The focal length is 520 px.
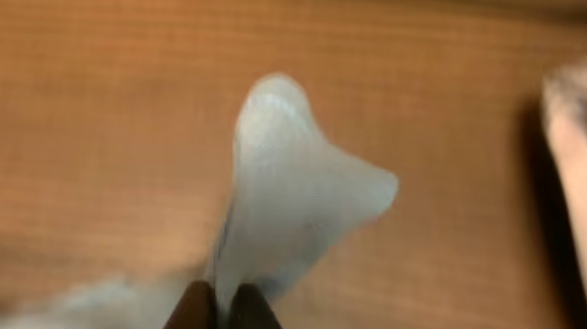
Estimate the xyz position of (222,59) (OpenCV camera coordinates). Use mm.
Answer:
(-37, -54, 259)

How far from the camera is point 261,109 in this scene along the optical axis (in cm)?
25.4

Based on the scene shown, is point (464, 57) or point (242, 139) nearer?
point (242, 139)

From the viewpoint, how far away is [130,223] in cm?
23.1

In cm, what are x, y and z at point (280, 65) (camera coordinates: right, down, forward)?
(-0.7, -5.1, 26.2)

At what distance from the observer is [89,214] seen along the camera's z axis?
0.230 meters

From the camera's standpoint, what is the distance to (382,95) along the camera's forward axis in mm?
263

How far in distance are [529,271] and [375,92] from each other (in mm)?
105

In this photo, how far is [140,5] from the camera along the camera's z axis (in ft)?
0.859

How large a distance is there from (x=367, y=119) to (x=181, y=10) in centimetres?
11.3

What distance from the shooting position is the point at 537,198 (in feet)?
0.844

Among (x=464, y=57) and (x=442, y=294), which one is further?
(x=464, y=57)

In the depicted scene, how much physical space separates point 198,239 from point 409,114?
0.119 m

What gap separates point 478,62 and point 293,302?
15.4cm

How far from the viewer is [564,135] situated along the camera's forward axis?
22.0 centimetres

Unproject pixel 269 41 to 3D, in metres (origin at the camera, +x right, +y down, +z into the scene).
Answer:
(-0.013, -0.064, 0.265)

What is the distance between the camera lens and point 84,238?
227 millimetres

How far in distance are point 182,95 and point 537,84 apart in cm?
17.9

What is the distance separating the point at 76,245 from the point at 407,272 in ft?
0.488

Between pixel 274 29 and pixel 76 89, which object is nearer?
pixel 76 89

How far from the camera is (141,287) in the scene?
0.730 feet
